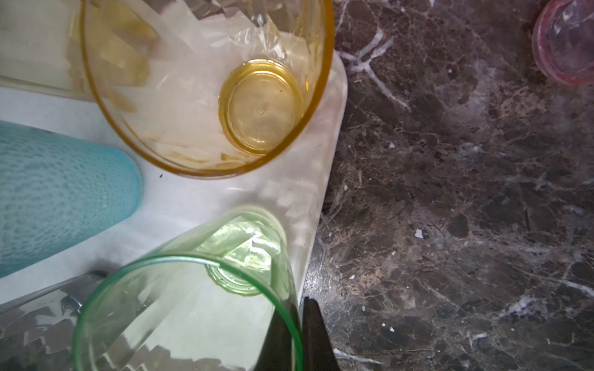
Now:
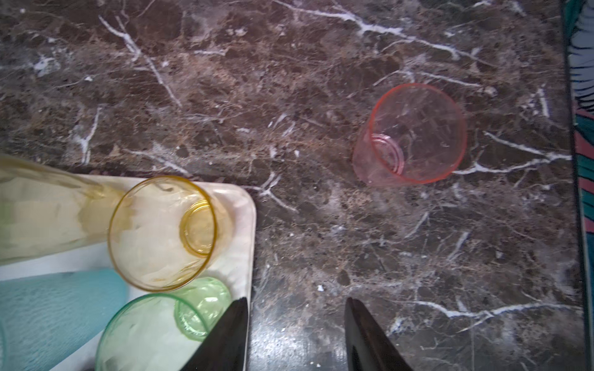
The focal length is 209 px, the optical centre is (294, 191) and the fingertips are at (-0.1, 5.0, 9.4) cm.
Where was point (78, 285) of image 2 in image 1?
[56, 150]
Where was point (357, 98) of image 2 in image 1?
out of view
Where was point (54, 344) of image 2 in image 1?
[18, 230]
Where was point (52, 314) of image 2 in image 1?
[4, 182]
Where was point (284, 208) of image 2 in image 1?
[389, 99]
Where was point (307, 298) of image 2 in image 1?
[395, 244]
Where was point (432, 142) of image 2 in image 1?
out of view
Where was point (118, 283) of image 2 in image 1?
[127, 169]
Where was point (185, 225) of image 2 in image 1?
[228, 99]
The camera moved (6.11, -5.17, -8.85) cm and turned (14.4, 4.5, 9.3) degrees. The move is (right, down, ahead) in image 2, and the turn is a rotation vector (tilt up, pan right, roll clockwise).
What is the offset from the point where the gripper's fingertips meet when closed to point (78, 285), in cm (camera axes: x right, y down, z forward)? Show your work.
Match in image 1: (56, 150)
Lens distortion: small
Without the rotation = (56, 150) rotated by (-14.4, -4.5, -9.3) degrees = (13, 246)
Shift in x = 13 - 78 = -65 px
Pixels from centre = 13 - 294 = -281 px
Depth = (focal length * move right - pixels from centre * move ahead) / shift = (209 * 6.11 - (-281) * (-8.85)) / (-65) = (1276.99 - 2486.85) / (-65) = -1209.86 / (-65) = 18.6 cm
Right of the camera ≈ -19.3 cm
Down from the camera ≈ 7.8 cm
Offset = (right, down, depth) - fingertips = (-19.3, 7.8, 18.6) - (-0.1, 5.0, 9.4) = (-19.2, 2.8, 9.2) cm
Would the fingertips close on that exact spot? no
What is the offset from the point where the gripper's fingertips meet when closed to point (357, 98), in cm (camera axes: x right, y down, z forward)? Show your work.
Match in image 1: out of view, so can't triangulate
Estimated depth ≈ 27.8 cm
Right of the camera ≈ 8.4 cm
Down from the camera ≈ -11.6 cm
Offset = (right, down, depth) - fingertips = (8.4, -11.6, 27.8) - (-0.1, 5.0, 9.4) = (8.5, -16.6, 18.4) cm
Would the fingertips close on that exact spot? no
